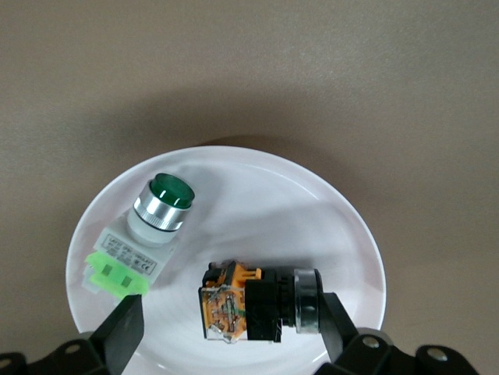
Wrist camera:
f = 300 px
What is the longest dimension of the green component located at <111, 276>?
3.5 centimetres
